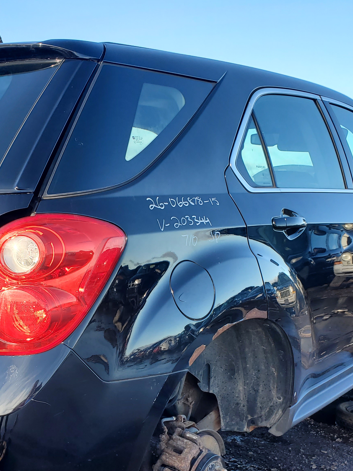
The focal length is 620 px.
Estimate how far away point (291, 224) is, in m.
2.046
